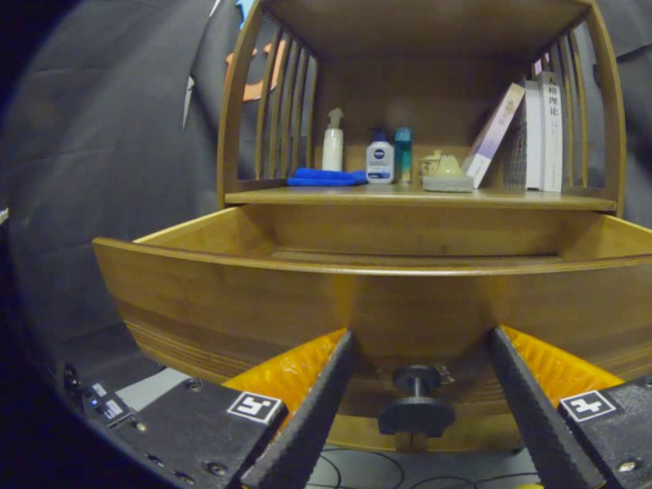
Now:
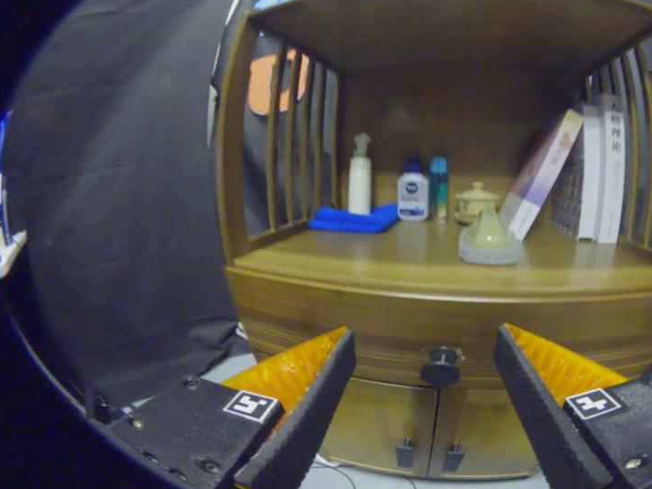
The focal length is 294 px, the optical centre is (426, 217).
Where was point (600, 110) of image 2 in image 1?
[539, 84]
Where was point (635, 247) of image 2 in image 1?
[576, 190]
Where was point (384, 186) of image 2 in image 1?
[354, 155]
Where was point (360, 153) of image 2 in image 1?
[334, 125]
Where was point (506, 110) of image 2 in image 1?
[462, 90]
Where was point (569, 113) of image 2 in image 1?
[513, 85]
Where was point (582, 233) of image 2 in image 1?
[529, 183]
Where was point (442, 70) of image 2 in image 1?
[408, 57]
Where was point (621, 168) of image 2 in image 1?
[559, 128]
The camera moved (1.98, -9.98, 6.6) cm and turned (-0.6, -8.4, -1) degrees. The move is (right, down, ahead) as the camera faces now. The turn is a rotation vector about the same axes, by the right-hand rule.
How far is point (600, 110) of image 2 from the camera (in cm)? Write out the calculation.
Same point in image 1: (539, 84)
Lens distortion: too large to triangulate
Depth by eye ≈ 36.1 cm
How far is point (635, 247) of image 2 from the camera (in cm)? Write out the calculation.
Same point in image 1: (576, 190)
Lens distortion: too large to triangulate
Depth by eye ≈ 33.3 cm
